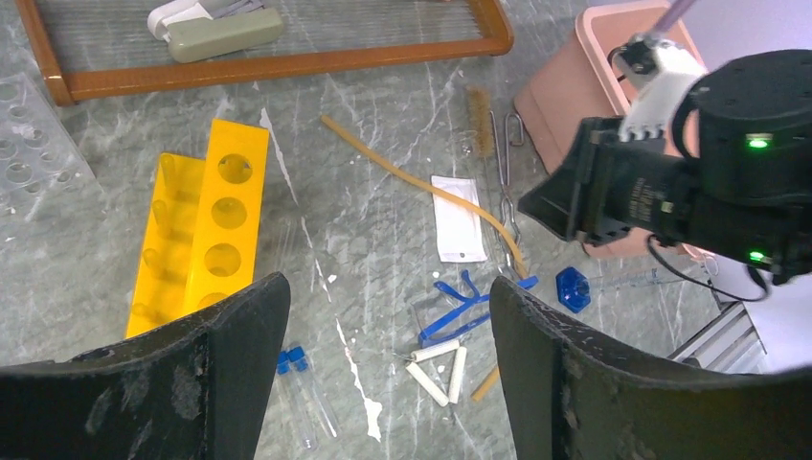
The TCP must translate sideways to align with the pink bin near (x=574, y=91), by 0.191 m right.
Right now, the brown brush near (x=478, y=93) is 0.412 m from the gripper tips.
The forward offset of the pink bin near (x=574, y=91) from the gripper's fingertips along the gripper's axis is 0.332 m.
